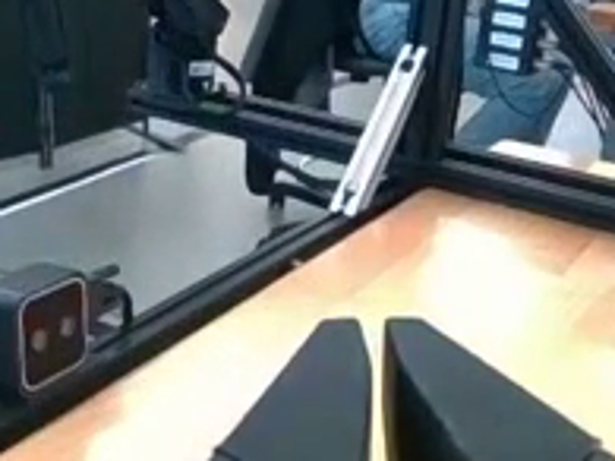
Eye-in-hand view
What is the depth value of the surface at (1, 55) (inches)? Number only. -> 135.2
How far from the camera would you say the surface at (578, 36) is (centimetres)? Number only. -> 75.5
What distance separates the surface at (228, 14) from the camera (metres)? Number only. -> 0.972
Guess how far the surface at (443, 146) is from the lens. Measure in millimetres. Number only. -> 835
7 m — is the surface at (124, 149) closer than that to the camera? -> yes
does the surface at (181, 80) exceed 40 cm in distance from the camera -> yes
